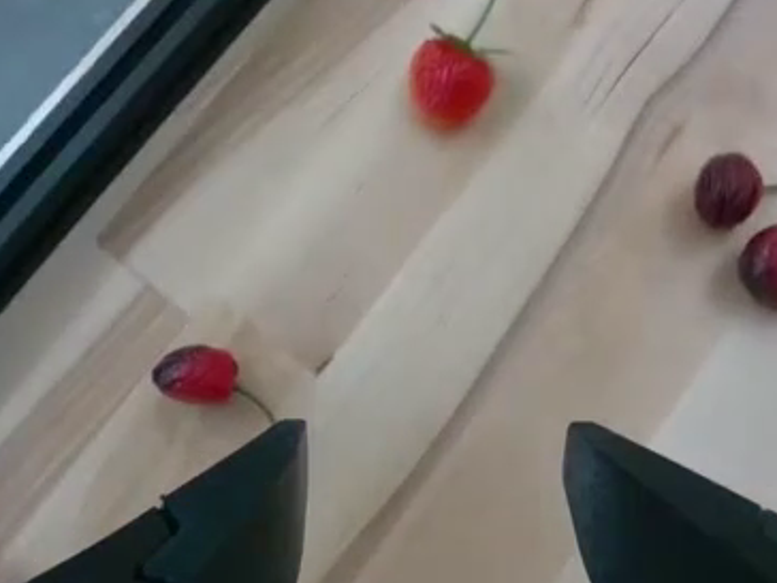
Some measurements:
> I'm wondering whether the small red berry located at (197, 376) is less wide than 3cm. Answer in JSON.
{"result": true}
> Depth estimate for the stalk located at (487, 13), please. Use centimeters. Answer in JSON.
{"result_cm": 22.3}
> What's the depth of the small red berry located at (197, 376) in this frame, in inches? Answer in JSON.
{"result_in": 7.7}
